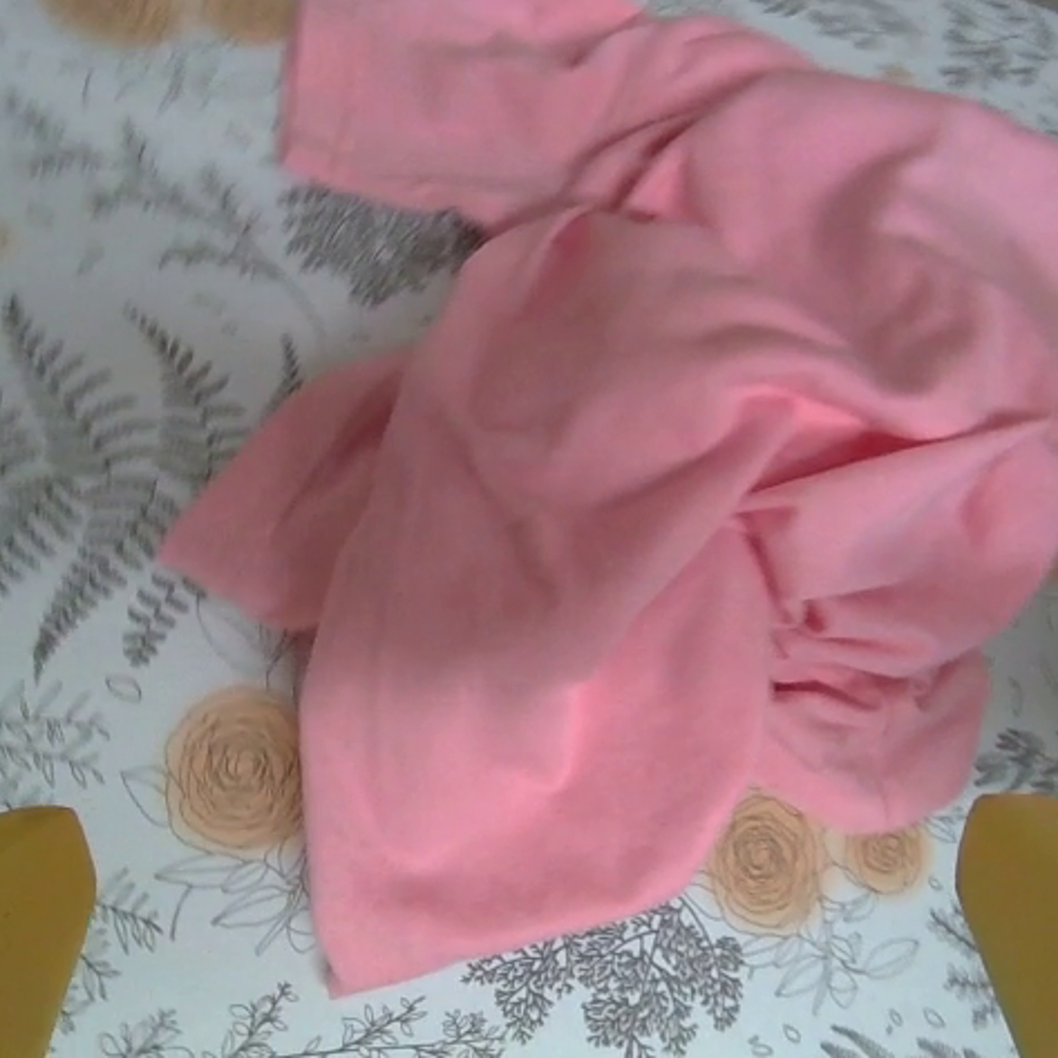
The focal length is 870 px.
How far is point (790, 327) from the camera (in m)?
0.220
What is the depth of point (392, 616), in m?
0.203
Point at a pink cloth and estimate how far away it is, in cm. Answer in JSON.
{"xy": [681, 526], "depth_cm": 20.1}
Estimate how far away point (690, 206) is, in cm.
26.9
